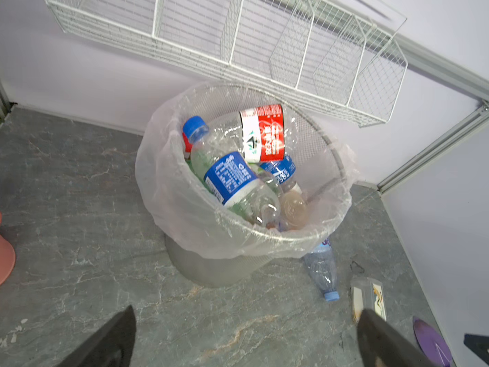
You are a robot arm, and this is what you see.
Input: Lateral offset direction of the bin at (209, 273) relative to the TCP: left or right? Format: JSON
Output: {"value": "left"}
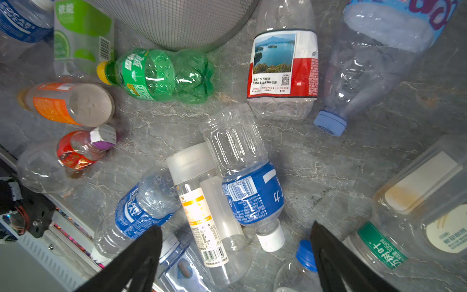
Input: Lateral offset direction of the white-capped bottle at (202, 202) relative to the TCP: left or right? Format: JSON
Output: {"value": "left"}
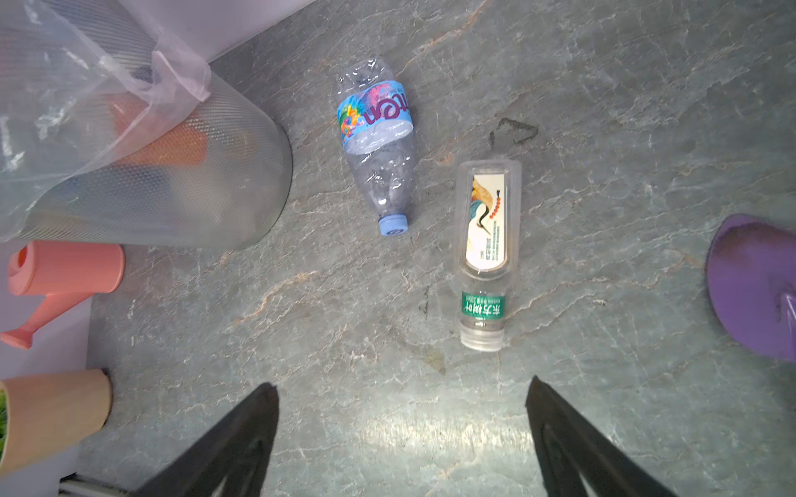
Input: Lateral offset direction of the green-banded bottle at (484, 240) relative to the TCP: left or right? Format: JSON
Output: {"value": "right"}
